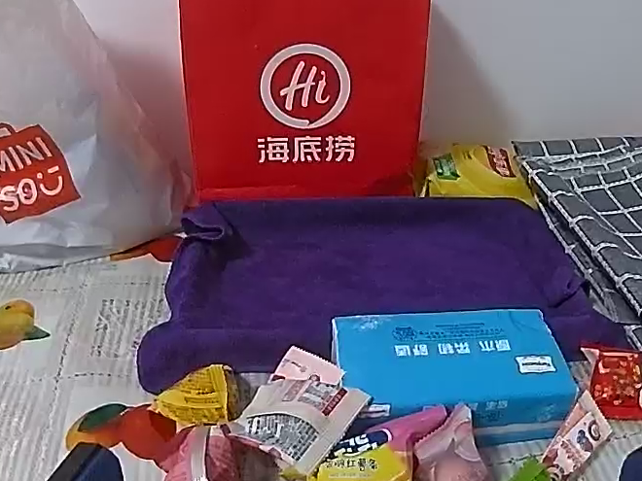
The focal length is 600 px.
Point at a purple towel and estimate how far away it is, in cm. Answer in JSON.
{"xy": [374, 265], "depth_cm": 56.9}
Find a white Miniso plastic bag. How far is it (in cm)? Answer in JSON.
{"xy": [15, 129], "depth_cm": 44.8}
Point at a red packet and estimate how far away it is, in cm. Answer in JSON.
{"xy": [618, 382], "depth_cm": 42.2}
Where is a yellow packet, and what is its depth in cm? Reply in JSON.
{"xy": [472, 173], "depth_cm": 65.3}
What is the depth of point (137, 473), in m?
0.36
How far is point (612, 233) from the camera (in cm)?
57.5
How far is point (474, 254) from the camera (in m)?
0.58
